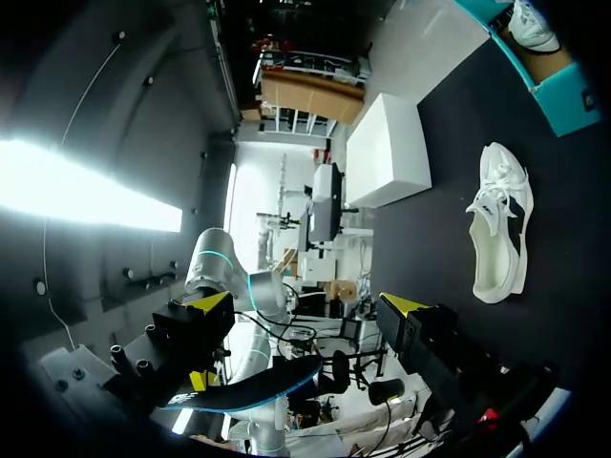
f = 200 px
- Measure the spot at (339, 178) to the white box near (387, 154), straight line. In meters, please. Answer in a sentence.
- My estimate is 1.28m.
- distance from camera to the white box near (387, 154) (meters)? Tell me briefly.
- About 0.50m from the camera.
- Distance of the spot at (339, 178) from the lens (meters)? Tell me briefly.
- Depth: 1.75m.
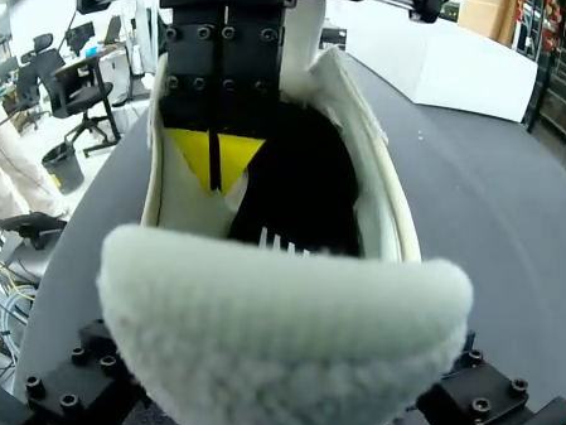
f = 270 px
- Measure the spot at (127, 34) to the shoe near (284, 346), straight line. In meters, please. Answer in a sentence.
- My estimate is 2.29m.
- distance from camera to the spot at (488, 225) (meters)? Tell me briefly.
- About 0.18m from the camera.
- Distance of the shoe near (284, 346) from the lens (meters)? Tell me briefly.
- Depth: 0.04m.
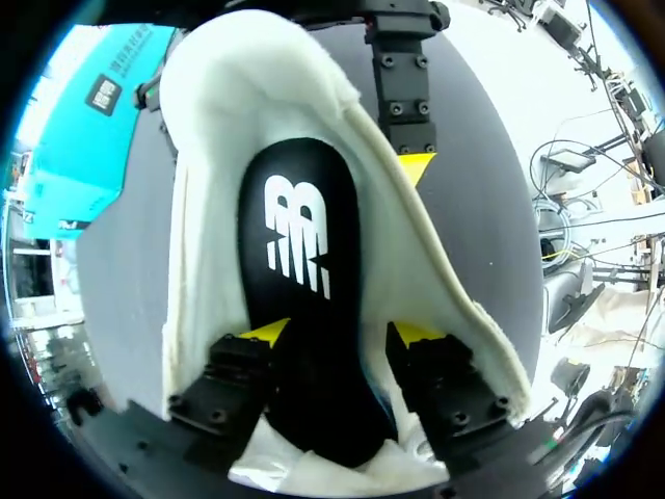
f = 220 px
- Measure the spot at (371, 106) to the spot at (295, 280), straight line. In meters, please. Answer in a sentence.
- My estimate is 0.13m.
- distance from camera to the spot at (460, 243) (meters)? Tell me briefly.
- About 0.13m from the camera.
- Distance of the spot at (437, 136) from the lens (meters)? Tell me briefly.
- Depth: 0.13m.
